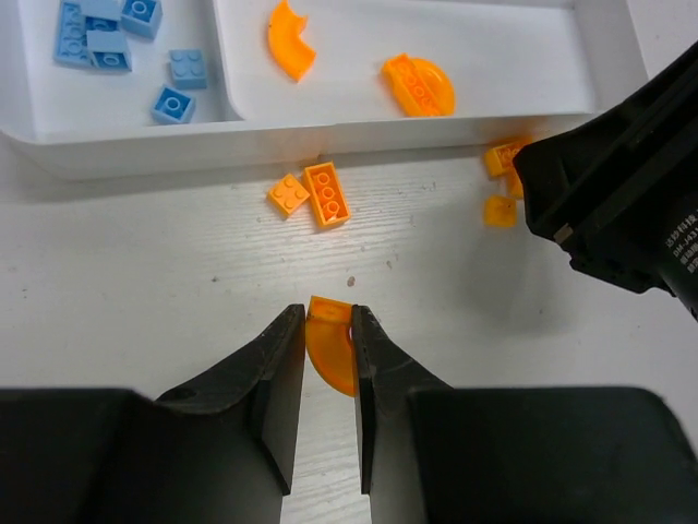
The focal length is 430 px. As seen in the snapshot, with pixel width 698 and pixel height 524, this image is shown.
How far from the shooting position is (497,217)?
259 mm

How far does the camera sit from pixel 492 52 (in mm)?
279

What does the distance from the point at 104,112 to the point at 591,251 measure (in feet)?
0.768

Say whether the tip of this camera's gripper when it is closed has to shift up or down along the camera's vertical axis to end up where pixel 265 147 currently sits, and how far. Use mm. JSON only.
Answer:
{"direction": "up", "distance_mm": 73}

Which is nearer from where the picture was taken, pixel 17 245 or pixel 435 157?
pixel 17 245

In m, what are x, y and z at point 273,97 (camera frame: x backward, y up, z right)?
(-0.228, 0.092, -0.042)

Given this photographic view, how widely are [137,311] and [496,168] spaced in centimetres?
21.4

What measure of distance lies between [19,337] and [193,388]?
15.5 cm

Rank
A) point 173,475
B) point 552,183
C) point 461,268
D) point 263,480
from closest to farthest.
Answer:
point 173,475, point 263,480, point 552,183, point 461,268

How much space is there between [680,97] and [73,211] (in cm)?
25.4

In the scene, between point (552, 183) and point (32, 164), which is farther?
point (552, 183)

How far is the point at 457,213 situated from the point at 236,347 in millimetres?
147

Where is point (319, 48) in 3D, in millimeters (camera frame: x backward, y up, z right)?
(-241, 125, -19)

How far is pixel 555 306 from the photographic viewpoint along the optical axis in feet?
0.872

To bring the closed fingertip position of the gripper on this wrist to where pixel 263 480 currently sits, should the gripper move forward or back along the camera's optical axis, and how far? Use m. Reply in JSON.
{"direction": "back", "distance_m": 0.066}

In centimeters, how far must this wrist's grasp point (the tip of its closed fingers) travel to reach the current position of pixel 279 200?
8.9

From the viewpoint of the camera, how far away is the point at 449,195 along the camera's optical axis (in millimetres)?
255

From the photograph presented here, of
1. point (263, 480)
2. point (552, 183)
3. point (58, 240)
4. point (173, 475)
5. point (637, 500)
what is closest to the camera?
point (637, 500)

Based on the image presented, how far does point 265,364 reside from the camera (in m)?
0.093

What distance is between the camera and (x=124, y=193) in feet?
0.668

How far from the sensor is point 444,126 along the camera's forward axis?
8.72 inches

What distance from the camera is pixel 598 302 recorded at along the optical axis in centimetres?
27.6

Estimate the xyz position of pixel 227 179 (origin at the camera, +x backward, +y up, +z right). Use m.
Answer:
(-0.218, 0.045, -0.064)

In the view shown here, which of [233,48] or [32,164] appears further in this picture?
[233,48]

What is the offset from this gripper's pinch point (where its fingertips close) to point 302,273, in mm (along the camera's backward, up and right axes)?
(-73, 13, -20)

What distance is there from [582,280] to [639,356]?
0.214 ft

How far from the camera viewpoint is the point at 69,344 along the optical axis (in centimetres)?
18.8
